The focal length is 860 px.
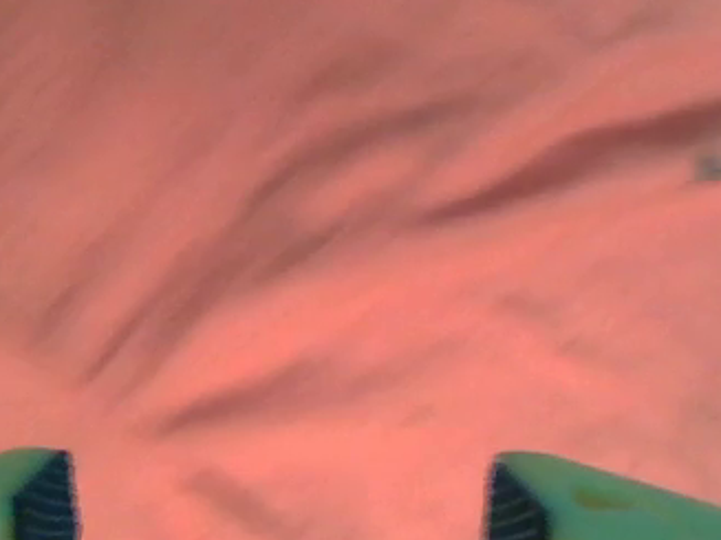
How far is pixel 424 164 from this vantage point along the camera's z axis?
0.27 metres

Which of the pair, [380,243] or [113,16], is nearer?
[113,16]

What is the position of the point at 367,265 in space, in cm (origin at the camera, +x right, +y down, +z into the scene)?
(0.1, -0.2, 26.0)

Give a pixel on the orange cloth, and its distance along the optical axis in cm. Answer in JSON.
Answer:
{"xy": [285, 93], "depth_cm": 23.9}

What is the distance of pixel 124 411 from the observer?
0.23m

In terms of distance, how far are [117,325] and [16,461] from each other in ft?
0.47

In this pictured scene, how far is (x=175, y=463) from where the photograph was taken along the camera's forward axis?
23.8 cm

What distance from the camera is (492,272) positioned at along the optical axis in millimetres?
284

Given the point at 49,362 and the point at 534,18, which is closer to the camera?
the point at 49,362

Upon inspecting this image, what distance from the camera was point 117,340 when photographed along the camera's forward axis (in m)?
0.23

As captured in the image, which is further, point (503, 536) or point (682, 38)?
point (682, 38)

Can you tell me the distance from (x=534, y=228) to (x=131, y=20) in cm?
14.8

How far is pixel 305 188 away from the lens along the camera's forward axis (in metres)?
0.25

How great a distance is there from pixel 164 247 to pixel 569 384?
152 mm

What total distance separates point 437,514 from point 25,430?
0.440 feet

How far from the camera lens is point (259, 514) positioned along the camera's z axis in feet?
0.83

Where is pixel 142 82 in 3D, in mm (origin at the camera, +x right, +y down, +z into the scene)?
(-58, -49, 218)

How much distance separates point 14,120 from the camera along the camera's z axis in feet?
0.67
